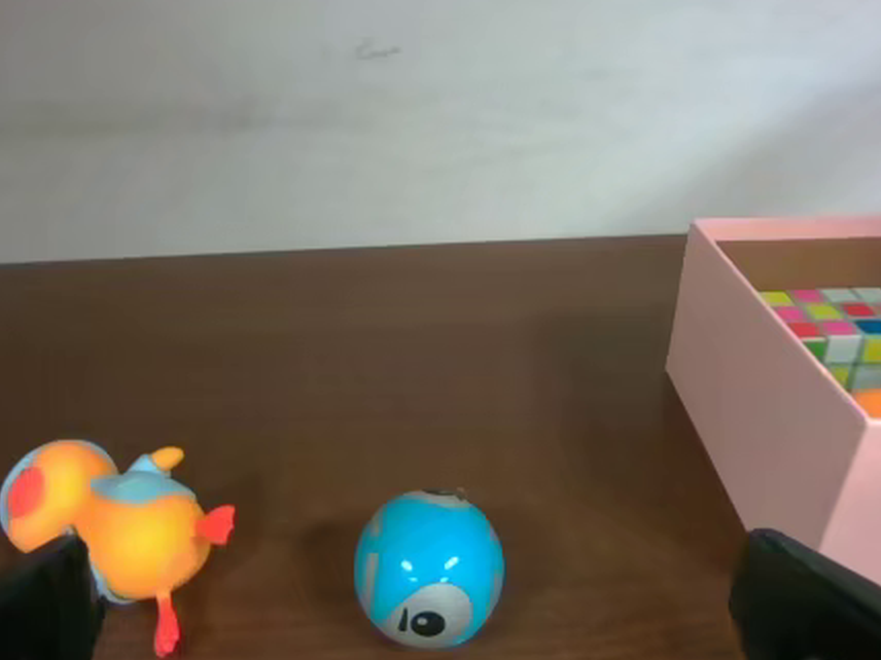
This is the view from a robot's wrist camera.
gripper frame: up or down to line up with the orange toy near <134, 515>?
The gripper should go down.
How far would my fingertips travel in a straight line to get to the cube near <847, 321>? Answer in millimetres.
Around 352 millimetres, I'd say.
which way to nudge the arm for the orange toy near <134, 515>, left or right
Confirmed: left.
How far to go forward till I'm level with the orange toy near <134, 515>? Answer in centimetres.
About 14.1 centimetres.
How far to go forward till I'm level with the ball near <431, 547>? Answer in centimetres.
11.4 centimetres more.
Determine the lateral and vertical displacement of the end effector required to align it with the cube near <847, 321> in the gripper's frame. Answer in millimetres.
Move the gripper 229 millimetres to the right and 80 millimetres down.
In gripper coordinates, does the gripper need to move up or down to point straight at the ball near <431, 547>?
You'd move down.
